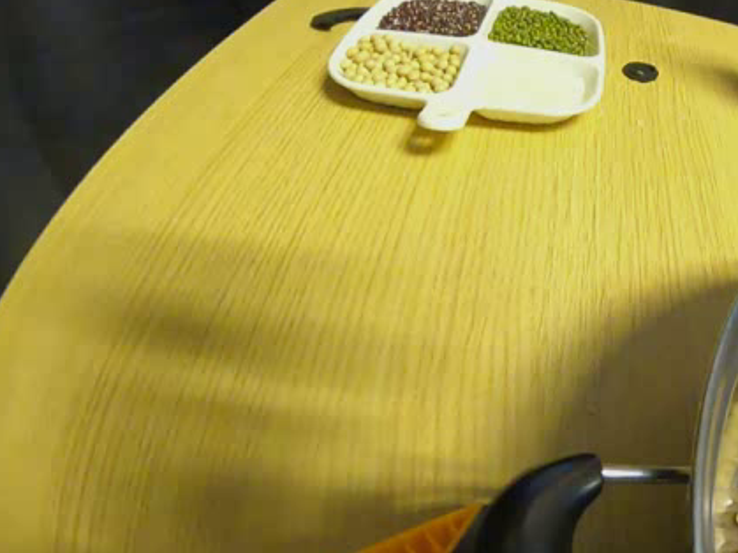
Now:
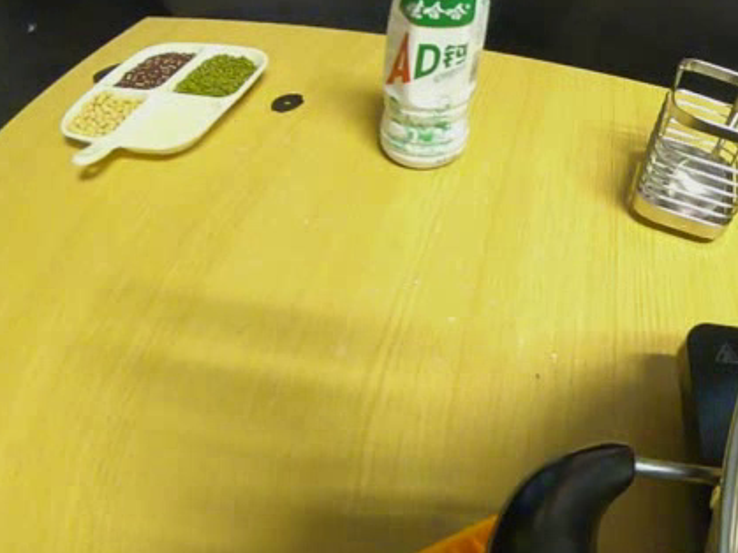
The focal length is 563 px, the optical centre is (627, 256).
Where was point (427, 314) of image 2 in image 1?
out of view
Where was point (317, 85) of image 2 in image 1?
[657, 55]
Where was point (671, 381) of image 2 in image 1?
out of view
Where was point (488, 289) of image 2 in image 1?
out of view
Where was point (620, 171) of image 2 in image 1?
out of view
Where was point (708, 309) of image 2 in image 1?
out of view
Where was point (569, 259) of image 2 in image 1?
out of view
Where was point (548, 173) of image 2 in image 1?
out of view
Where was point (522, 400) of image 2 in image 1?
out of view
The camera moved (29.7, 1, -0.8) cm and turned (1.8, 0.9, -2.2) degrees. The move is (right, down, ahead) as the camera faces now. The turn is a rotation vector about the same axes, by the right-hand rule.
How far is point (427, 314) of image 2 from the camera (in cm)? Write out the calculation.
In image 1: out of view, so can't triangulate
Depth ≈ 30.1 cm
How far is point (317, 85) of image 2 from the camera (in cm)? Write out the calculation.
In image 1: (657, 55)
Lens distortion: too large to triangulate
Depth ≈ 43.2 cm
